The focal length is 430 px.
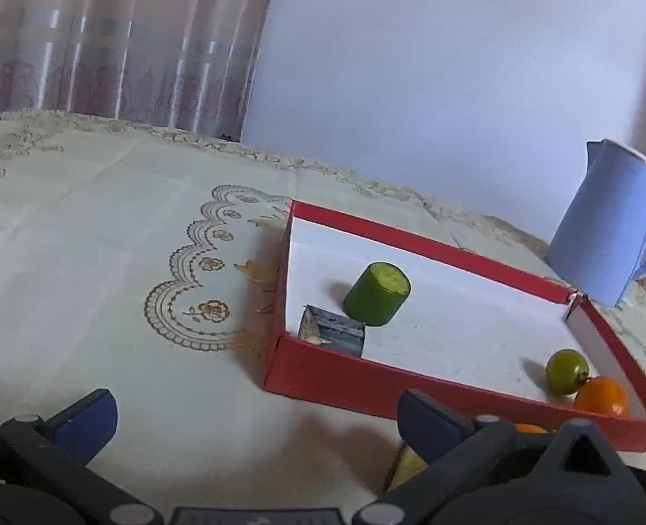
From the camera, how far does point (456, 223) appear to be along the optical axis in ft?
2.006

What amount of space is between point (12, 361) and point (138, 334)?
6.6 cm

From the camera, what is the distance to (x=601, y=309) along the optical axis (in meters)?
0.520

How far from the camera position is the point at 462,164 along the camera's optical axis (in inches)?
45.43

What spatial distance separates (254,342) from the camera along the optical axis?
8.81 inches

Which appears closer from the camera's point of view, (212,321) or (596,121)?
(212,321)

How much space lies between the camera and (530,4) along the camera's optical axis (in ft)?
3.032

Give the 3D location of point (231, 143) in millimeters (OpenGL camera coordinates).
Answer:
(-134, 181, -620)

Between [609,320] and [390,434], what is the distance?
0.474 metres

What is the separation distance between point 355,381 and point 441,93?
110.6 cm

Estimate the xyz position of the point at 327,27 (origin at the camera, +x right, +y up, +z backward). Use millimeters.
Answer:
(35, 698, -1137)

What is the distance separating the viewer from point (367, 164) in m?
1.240

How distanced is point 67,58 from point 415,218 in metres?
0.768

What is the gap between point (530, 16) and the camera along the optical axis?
93.8 cm

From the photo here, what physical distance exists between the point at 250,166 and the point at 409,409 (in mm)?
453

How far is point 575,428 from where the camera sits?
3.24 inches

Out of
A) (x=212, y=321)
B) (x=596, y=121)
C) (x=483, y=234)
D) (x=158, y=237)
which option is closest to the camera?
(x=212, y=321)

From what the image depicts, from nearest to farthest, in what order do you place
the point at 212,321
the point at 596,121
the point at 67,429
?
1. the point at 67,429
2. the point at 212,321
3. the point at 596,121

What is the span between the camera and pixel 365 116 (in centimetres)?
119.4

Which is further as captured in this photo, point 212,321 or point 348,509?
point 212,321

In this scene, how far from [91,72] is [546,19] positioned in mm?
1172

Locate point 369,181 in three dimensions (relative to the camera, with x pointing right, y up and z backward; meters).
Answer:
(0.073, 0.126, -0.656)
